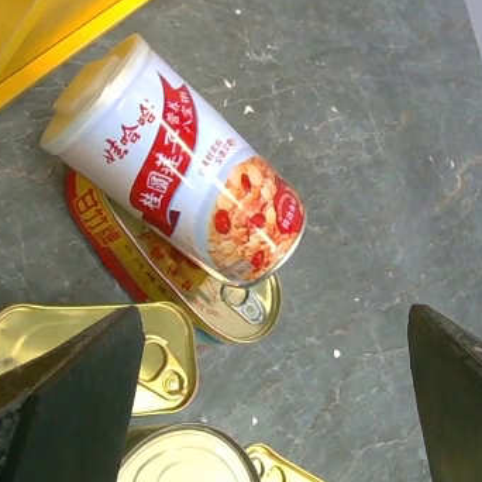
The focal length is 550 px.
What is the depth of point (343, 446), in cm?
41.1
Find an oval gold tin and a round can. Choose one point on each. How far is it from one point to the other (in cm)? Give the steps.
Oval gold tin: pixel (26, 330), depth ≈ 23.1 cm
Round can: pixel (128, 126), depth ≈ 22.7 cm
Difference in the image plane ≈ 9.6 cm
Depth difference = 23.1 − 22.7 = 0.4 cm
Distance = √(difference in the image plane² + depth difference²) = √(9.6² + 0.4²) = 9.6 cm
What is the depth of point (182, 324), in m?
0.286
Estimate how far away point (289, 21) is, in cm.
50.1
